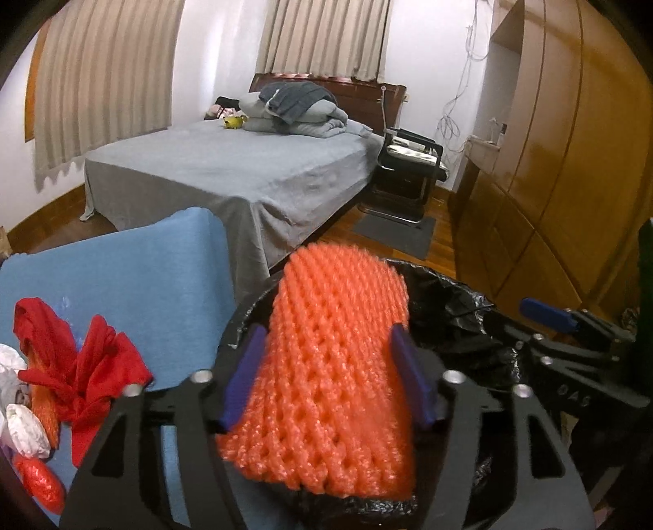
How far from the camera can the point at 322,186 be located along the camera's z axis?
112.7cm

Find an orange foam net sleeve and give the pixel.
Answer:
(330, 367)

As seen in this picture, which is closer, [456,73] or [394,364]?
[394,364]

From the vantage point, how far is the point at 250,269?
0.756 meters

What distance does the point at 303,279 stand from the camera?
13.2 centimetres

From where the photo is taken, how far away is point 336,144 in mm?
1409

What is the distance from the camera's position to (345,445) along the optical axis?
0.064m

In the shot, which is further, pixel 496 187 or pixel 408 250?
pixel 408 250

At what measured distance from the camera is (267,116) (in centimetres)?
151.0

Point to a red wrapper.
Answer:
(41, 483)

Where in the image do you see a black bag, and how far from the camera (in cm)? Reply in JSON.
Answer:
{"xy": [461, 310], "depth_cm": 30.2}

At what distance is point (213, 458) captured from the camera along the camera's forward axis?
43mm

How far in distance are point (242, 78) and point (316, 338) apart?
11.400 feet

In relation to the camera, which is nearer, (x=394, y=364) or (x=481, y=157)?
(x=394, y=364)

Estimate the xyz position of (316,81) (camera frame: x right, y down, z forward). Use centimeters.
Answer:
(-13.5, -196.3, 211.6)

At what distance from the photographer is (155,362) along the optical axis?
187mm

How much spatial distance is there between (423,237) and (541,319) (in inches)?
60.70

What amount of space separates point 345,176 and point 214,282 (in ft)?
3.977

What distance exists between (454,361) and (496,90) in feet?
7.994

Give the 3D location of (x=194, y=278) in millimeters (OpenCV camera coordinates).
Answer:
(-176, 15, 296)

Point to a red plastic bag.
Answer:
[81,367]
